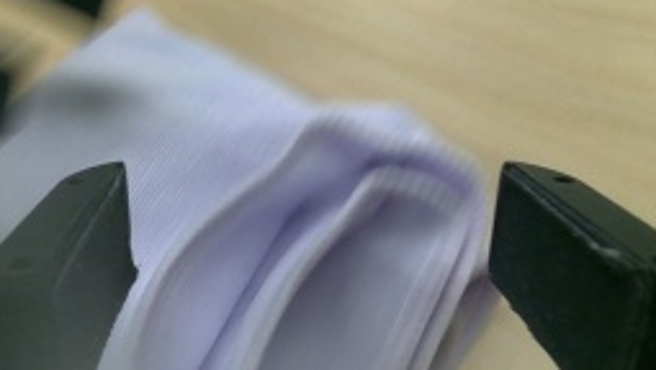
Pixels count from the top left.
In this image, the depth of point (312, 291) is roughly 6.7 in.
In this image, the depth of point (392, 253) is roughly 6.6 in.
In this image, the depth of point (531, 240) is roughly 3.7 in.
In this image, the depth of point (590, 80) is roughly 8.1 in.
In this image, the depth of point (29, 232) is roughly 2.8 in.
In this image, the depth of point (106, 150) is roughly 8.7 in.
